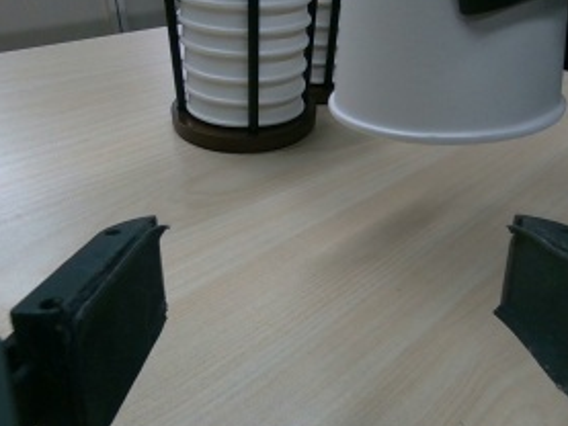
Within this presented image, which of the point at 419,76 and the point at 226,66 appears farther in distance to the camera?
the point at 226,66

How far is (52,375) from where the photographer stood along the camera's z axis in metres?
0.066

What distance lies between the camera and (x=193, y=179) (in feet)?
0.891

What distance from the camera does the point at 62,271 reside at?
75mm

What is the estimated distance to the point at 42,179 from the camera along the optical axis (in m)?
0.267

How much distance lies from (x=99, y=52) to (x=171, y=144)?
22.3 cm

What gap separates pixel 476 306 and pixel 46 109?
32.9cm

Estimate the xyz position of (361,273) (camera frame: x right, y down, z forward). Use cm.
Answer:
(3.7, 2.9, 21.0)

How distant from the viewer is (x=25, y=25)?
4.900 feet

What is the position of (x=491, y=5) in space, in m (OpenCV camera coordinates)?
(0.058, -0.058, 0.121)

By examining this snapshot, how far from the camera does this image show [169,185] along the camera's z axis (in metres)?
0.265

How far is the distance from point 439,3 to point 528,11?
27 millimetres

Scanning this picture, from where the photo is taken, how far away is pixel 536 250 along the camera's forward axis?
0.280 feet

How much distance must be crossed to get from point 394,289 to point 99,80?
323 mm

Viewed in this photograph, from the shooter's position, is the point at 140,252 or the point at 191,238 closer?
the point at 140,252

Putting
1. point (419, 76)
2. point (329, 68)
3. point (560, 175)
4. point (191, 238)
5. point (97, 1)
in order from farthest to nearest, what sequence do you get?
point (97, 1), point (329, 68), point (560, 175), point (191, 238), point (419, 76)

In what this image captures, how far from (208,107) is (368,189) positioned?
118 mm

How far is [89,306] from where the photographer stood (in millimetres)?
68

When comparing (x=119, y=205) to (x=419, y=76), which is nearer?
(x=419, y=76)

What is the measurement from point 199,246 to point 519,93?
153mm

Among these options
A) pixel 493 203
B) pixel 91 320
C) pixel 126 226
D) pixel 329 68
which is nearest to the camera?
pixel 91 320

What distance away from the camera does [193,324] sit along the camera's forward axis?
0.183 metres

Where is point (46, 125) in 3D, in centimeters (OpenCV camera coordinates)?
(-16.9, -6.2, 32.1)
